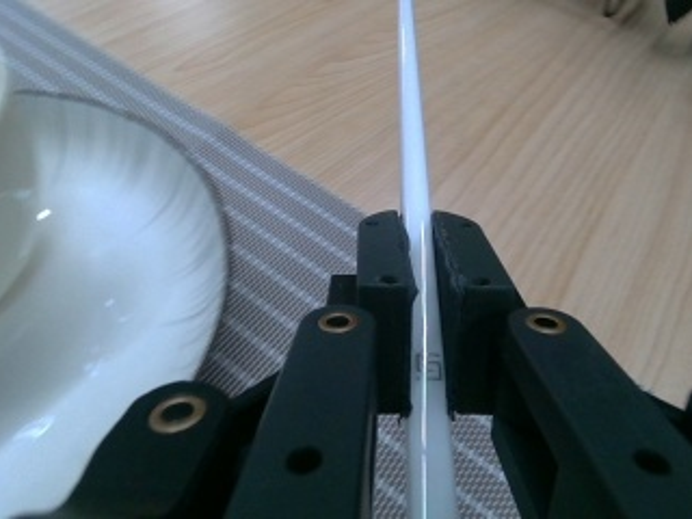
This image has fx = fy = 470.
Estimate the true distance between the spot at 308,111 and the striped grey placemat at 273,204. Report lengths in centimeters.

Somewhere around 6.9 cm.

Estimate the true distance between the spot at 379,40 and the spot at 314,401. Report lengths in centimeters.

It comes to 29.2 cm.

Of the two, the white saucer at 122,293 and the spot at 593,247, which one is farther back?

The spot at 593,247 is the farther one.

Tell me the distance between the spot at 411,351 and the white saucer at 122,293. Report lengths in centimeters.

About 12.7 cm.

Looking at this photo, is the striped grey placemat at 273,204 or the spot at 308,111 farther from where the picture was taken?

The spot at 308,111 sits farther back.

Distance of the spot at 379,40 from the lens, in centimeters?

It's about 30.3 cm away.

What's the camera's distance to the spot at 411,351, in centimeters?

Around 9.0 cm.

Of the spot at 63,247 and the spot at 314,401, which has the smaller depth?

Going with the spot at 314,401.

